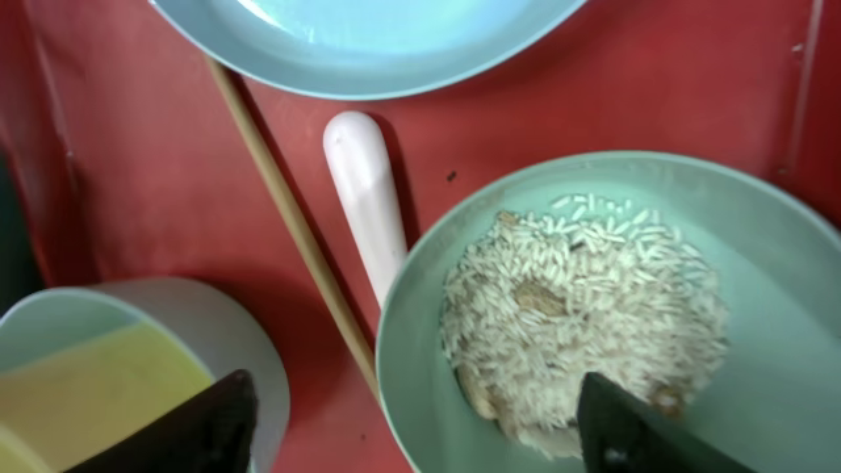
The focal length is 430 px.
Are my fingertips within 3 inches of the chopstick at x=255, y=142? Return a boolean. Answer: false
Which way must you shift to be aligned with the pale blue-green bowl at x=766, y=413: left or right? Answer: right
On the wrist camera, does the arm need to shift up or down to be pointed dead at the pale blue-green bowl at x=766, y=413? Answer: down
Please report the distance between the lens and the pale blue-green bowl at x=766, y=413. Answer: 4.9 inches
